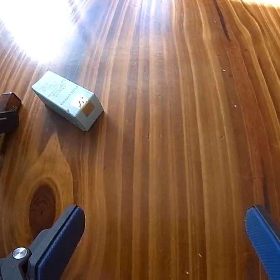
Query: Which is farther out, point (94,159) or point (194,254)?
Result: point (94,159)
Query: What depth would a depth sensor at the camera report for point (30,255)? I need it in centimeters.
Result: 7.0 cm
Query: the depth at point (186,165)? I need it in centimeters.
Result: 15.1 cm
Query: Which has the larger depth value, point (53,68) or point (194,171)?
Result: point (53,68)
